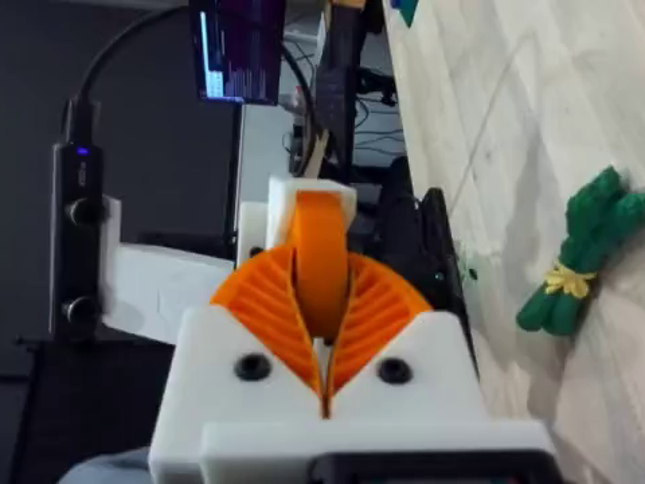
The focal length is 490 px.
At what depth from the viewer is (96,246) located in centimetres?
31.0

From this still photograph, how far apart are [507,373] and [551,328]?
3.38 inches

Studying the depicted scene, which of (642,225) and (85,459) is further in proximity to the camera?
(85,459)

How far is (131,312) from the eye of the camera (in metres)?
0.315

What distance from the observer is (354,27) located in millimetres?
854

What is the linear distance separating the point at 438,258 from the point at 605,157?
204mm

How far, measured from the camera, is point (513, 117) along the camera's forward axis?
1.203 ft

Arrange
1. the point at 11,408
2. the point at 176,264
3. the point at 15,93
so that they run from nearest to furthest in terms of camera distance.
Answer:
the point at 176,264
the point at 11,408
the point at 15,93

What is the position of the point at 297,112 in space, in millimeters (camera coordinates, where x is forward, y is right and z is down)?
(2050, -105, -545)

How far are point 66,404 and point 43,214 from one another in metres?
0.878

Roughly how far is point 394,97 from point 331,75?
0.139 meters

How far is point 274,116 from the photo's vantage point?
2.450 m

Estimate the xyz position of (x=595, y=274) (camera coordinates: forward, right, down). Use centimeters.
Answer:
(26.9, 14.8, 1.8)

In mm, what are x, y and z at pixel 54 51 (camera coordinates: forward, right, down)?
(2270, -1262, -897)

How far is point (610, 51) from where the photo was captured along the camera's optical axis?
10.68 inches

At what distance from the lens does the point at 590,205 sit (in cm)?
24.8

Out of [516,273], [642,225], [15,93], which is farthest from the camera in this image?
[15,93]

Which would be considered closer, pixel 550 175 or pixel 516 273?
pixel 550 175

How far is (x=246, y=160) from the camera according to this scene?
2352mm

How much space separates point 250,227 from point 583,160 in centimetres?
19.7

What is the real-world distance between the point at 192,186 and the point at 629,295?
7.001 feet

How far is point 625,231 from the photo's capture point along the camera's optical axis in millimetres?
244

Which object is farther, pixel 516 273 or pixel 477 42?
pixel 477 42
